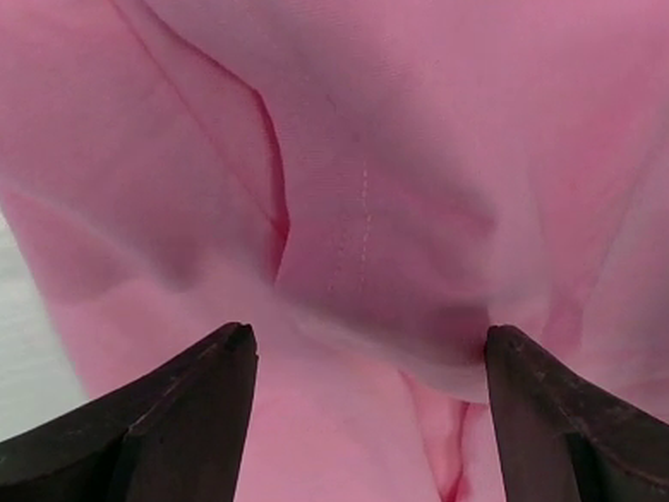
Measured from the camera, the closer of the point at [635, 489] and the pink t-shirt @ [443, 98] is the point at [635, 489].
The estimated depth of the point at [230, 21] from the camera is 14.1 centimetres.
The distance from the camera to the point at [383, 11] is 14.2 centimetres.
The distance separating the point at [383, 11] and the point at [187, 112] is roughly 5.0 centimetres.
